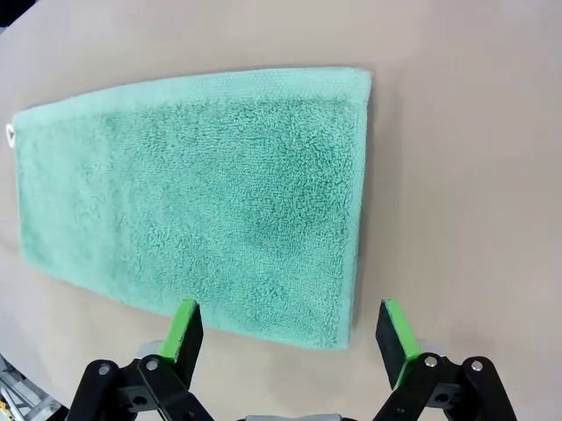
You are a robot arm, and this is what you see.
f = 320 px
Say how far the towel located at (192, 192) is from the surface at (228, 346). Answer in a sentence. I'd say 12.1 centimeters.
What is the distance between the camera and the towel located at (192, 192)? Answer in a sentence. The camera is 20.6 centimeters from the towel located at (192, 192).
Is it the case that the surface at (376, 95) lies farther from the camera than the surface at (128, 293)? Nope
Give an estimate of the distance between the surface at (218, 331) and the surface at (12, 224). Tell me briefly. Looks like 31.5 centimeters.
